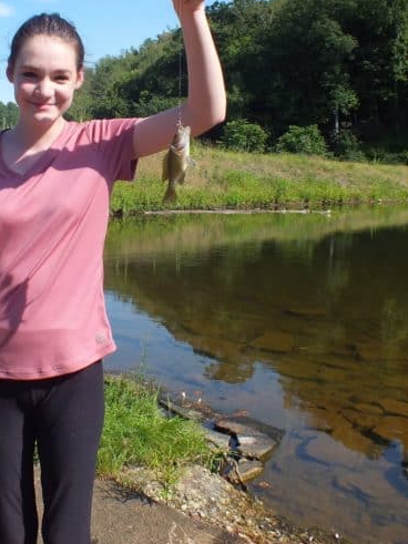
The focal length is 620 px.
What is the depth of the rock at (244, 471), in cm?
498.0
